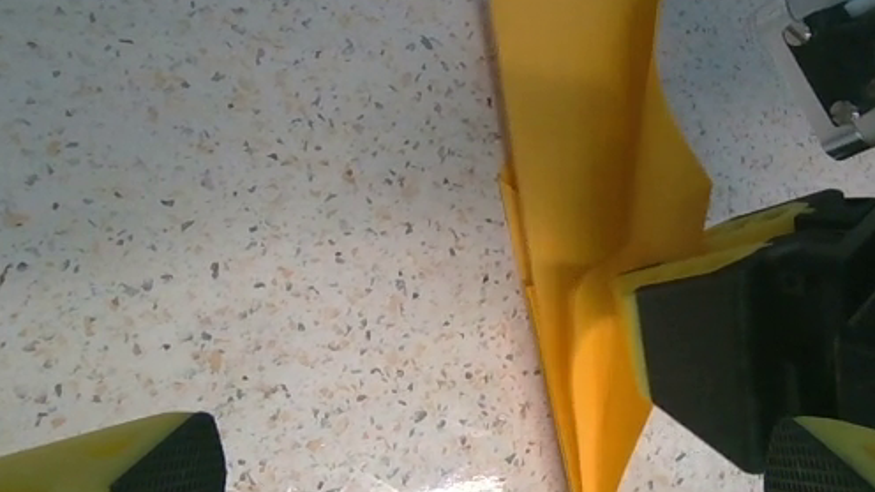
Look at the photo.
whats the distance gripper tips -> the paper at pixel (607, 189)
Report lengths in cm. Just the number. 17.2
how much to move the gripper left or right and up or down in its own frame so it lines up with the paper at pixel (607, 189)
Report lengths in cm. 4.2 right / 4.0 down
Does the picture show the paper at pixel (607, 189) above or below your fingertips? above
